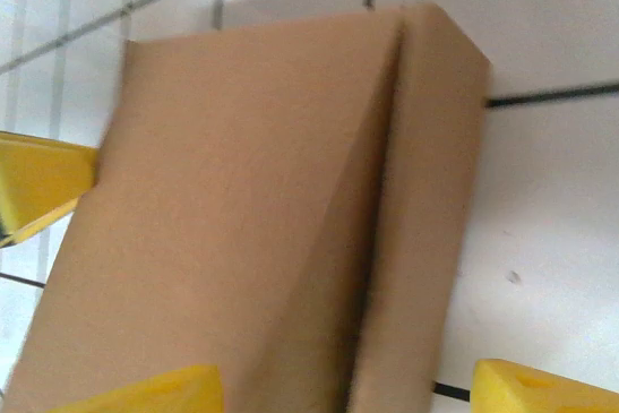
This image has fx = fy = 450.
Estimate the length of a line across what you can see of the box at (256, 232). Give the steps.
Actual size ≈ 15.2 cm
Edges: (82, 199), (456, 271)
Apparent size = √((456 - 82)² + (271 - 199)²) = 381 px
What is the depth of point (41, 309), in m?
0.183
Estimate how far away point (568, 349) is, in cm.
13.5
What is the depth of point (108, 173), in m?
0.181
